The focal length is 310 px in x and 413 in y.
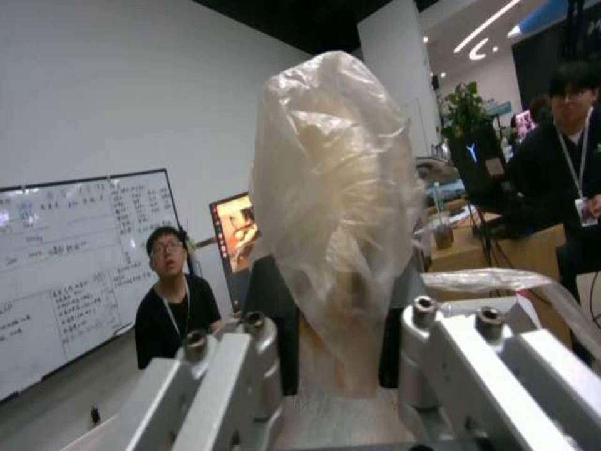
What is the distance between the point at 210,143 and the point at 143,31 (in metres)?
0.987

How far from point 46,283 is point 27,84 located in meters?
1.071

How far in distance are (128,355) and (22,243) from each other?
0.902 metres

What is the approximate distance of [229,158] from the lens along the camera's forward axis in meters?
3.459

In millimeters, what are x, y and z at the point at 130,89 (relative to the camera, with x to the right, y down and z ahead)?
(-1484, -934, 2645)

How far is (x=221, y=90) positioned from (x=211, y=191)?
994 millimetres

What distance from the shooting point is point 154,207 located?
2495 millimetres

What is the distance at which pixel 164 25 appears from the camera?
10.055ft

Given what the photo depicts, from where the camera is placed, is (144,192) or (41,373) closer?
(41,373)

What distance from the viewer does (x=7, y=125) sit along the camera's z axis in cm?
191.7

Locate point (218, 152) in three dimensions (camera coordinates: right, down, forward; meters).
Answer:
(-0.892, -0.649, 3.344)

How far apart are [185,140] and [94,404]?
6.088 ft

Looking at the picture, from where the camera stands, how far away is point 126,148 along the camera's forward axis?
251.9cm

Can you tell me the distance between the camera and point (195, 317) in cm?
173.0

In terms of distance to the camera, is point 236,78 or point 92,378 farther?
point 236,78

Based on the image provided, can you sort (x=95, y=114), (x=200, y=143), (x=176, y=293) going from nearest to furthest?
1. (x=176, y=293)
2. (x=95, y=114)
3. (x=200, y=143)

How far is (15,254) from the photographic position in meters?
1.726

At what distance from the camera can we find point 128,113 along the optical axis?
2587 mm

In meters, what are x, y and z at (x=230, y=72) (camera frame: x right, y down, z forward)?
(-0.849, -1.460, 3.717)

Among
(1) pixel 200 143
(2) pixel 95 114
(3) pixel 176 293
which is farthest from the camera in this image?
(1) pixel 200 143

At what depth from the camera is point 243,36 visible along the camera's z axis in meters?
4.060

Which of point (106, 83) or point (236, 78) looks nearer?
point (106, 83)

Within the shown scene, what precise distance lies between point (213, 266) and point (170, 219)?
0.568 metres
